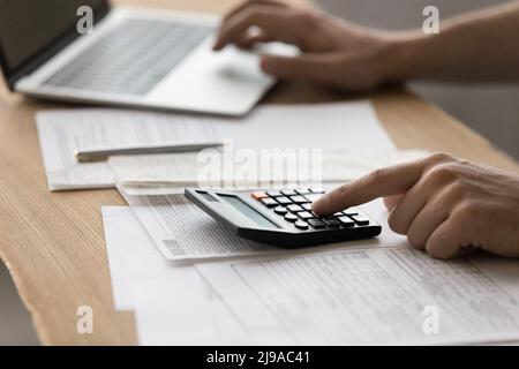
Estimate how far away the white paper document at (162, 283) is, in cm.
112.1
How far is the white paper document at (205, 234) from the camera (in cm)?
121.9
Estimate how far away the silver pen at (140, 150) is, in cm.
137.6
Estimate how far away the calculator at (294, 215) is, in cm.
121.6
